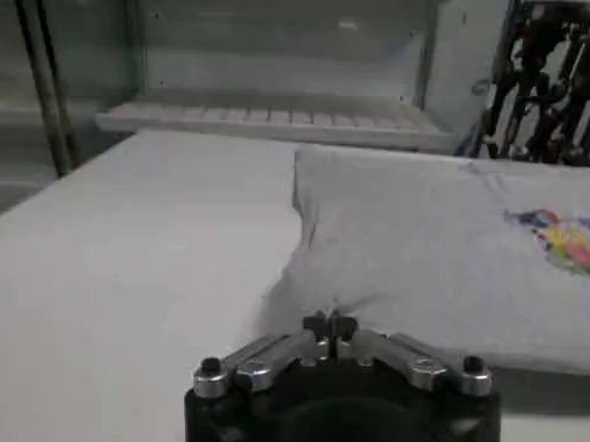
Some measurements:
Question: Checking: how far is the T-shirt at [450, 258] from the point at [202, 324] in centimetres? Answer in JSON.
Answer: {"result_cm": 22.6}

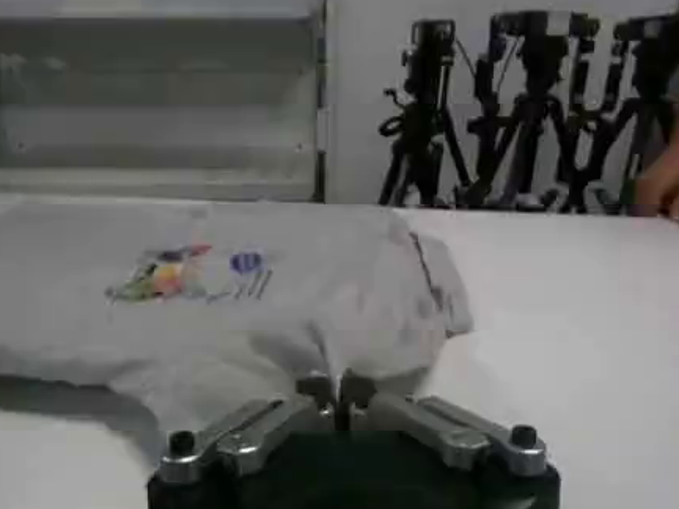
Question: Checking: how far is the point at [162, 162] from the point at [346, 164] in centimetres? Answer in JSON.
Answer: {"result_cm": 56.9}

